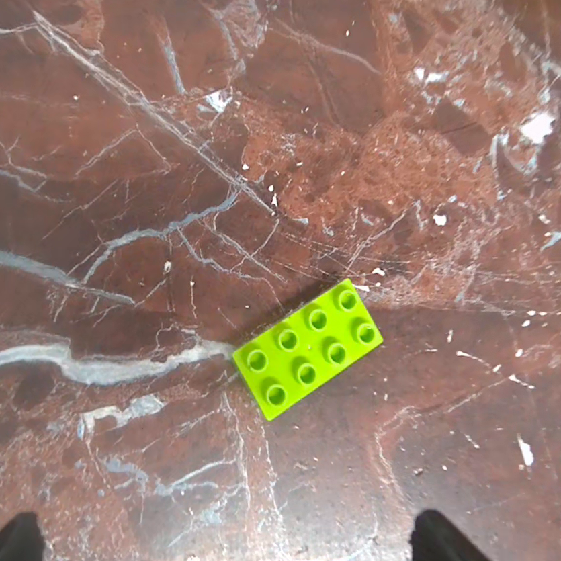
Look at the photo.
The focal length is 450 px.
Question: Looking at the lime green lego at 326,336, how wide is it?
Answer: 3.1 cm.

Question: What's the z-distance of the lime green lego at 326,336 from the camera?
Answer: 20.1 cm.

Question: Can you estimate how long the lime green lego at 326,336 is?
Answer: 6.2 cm.

